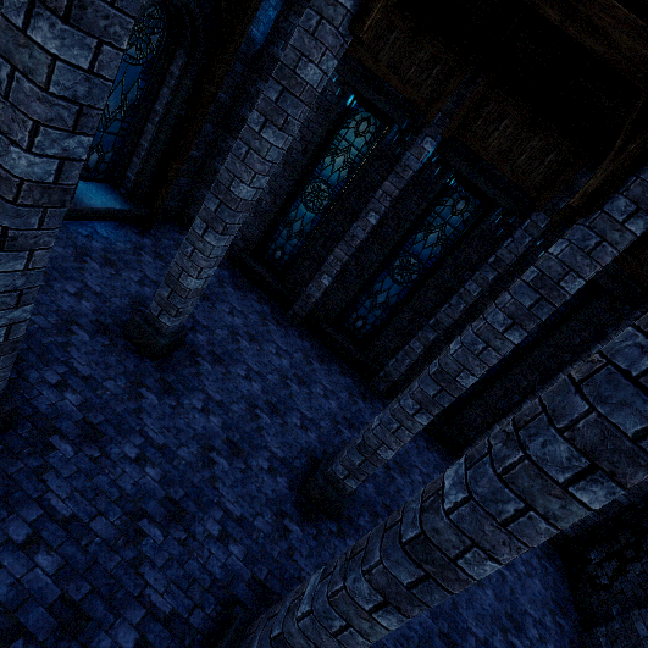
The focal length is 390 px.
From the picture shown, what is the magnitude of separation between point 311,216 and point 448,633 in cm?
930

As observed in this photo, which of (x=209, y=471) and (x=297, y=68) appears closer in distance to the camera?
(x=297, y=68)

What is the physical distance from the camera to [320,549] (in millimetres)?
5736

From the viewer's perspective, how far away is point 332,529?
6.19 meters

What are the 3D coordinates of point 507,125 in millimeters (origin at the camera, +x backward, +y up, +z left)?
(-8409, 4102, -3768)

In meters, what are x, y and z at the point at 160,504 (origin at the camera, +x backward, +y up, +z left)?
(-4.78, -2.29, 2.08)

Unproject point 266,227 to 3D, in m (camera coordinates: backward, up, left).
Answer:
(-10.77, 2.62, 1.59)

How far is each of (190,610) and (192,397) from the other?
10.4 ft

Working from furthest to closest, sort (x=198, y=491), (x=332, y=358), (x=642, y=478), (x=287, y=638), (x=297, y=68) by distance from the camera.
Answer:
1. (x=332, y=358)
2. (x=198, y=491)
3. (x=297, y=68)
4. (x=287, y=638)
5. (x=642, y=478)

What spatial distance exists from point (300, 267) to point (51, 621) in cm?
875

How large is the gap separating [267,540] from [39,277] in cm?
431

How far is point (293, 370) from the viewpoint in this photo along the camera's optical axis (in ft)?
29.9

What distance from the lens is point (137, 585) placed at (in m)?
3.97

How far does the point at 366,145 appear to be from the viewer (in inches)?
385

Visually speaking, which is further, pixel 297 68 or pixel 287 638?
pixel 297 68

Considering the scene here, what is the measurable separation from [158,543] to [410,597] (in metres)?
3.24

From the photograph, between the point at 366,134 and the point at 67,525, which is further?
the point at 366,134

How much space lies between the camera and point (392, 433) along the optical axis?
18.5 feet

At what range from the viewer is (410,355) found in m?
10.2

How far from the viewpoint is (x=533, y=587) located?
27.5ft

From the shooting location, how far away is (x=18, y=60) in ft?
7.83

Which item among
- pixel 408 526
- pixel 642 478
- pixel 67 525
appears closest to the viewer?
pixel 642 478

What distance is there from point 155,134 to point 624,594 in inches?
551
